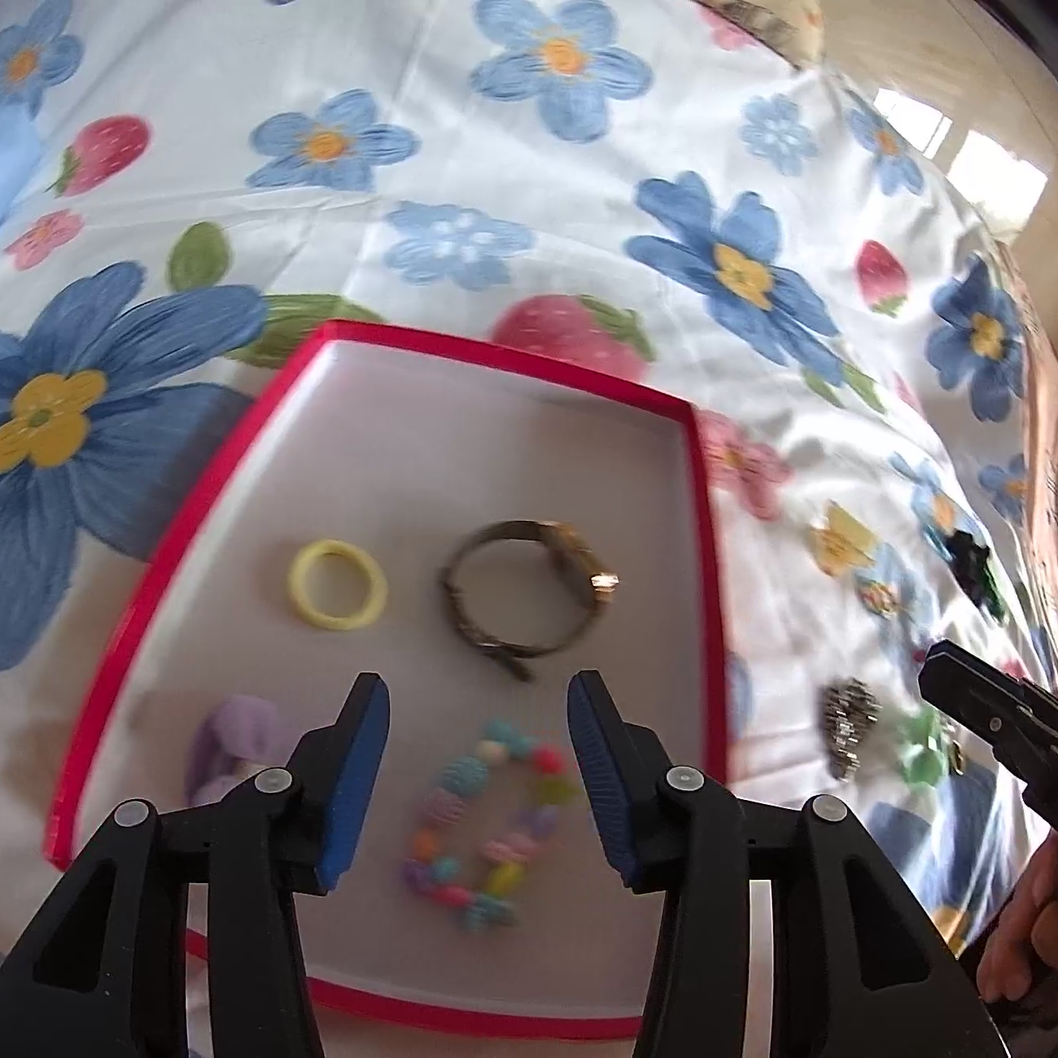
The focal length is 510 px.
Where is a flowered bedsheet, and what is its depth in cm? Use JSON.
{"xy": [625, 192], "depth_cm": 38.8}
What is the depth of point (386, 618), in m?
0.19
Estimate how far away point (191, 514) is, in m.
0.18
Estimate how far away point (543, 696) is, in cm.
18.0
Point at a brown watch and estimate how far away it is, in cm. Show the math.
Location: (580, 570)
Endpoints: (466, 640), (579, 536)
Apparent size = √((579 - 466)² + (640 - 536)²) = 154 px
Real size ≈ 6.0 cm
Depth = focal length · real size / apparent size = 510 · 6.0 / 154 = 19.9 cm
